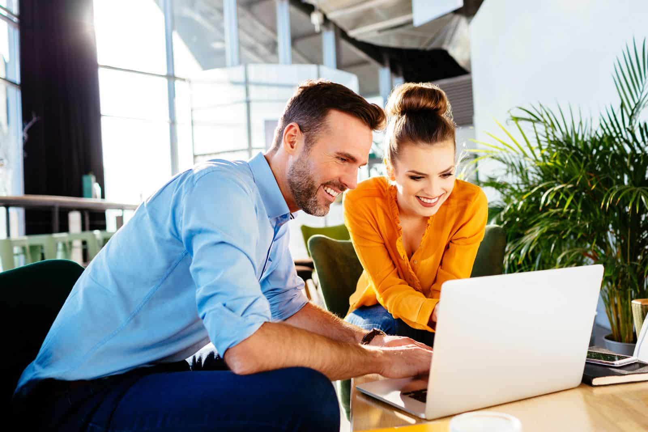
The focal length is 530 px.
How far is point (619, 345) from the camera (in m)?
2.480
